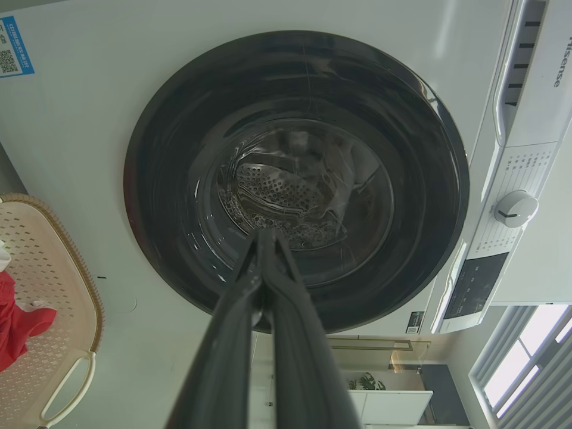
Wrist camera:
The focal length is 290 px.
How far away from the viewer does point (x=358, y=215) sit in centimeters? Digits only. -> 46.7
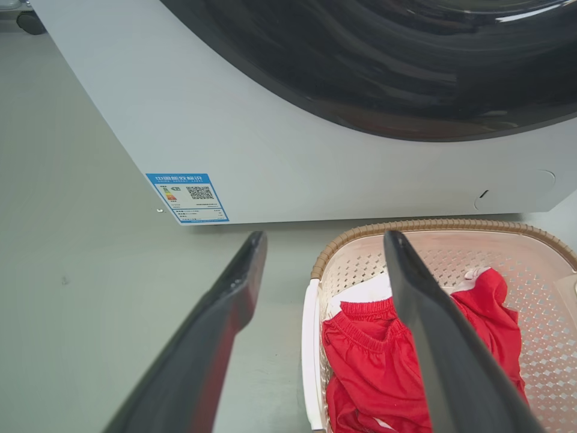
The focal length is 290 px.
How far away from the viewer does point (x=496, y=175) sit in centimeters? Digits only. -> 34.4
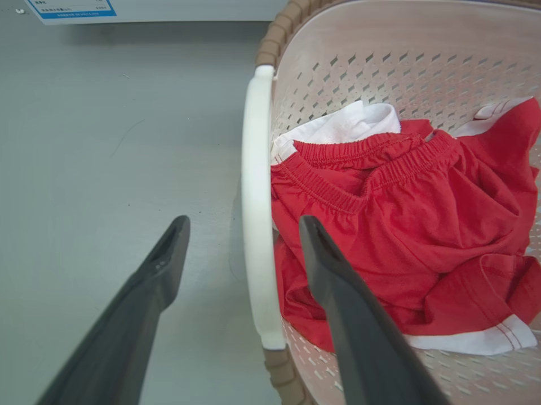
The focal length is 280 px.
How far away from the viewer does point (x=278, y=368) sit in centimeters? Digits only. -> 10.2
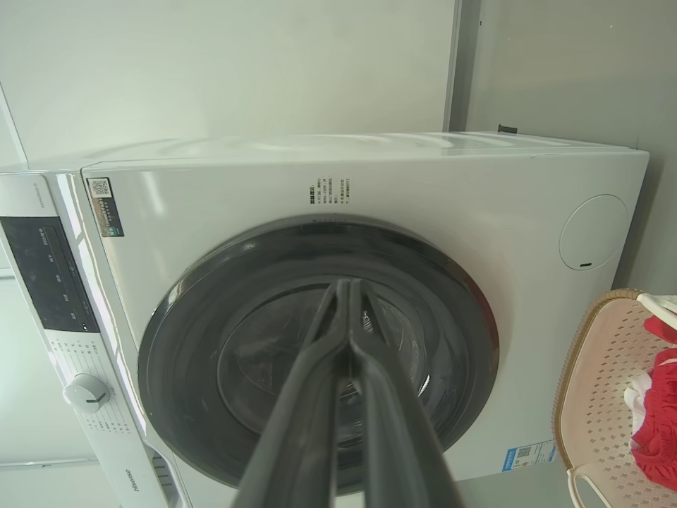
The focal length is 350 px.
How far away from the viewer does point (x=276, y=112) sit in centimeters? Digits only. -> 100.8
